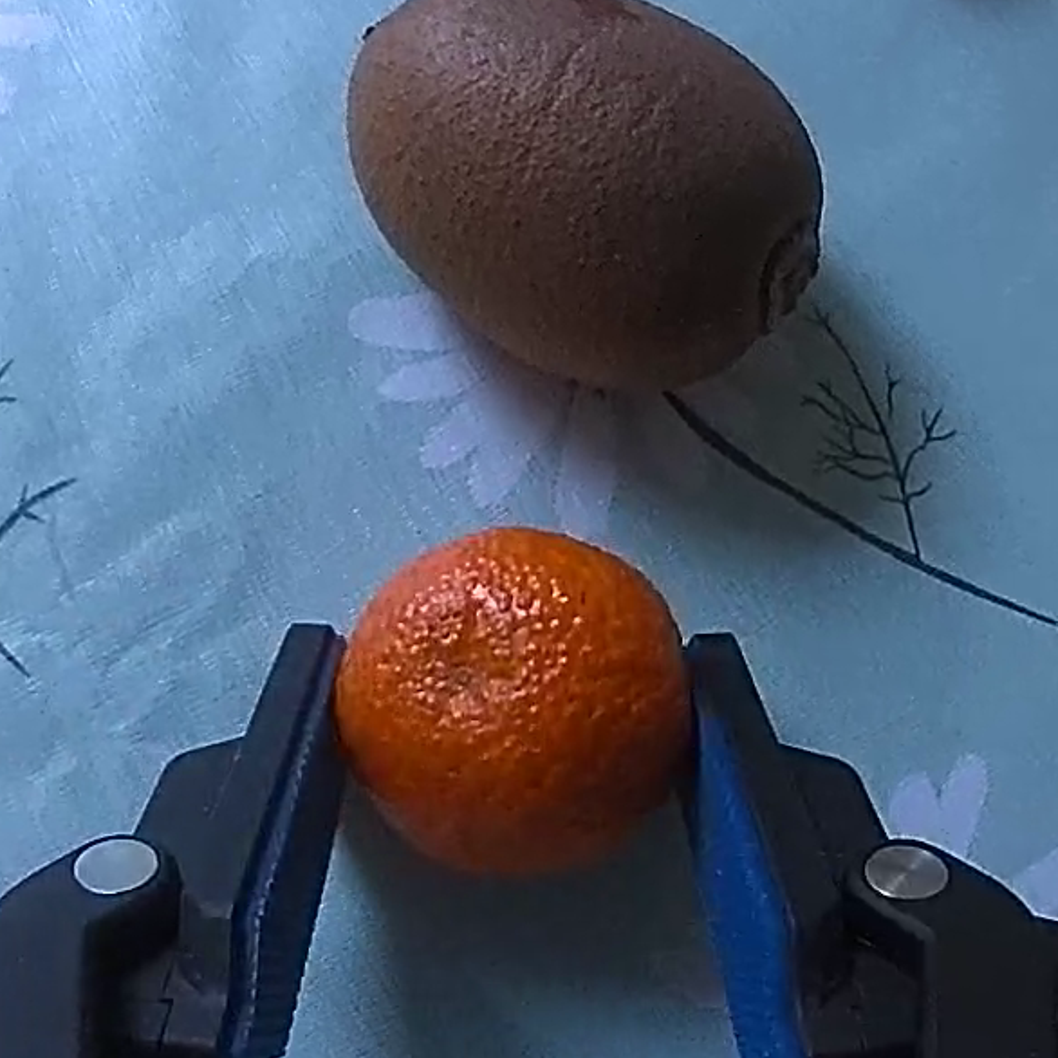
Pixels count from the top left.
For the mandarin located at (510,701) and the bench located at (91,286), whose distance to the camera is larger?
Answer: The bench.
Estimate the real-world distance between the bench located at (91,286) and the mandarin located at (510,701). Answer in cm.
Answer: 9.0 cm.
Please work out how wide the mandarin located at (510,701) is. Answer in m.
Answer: 0.034 m.
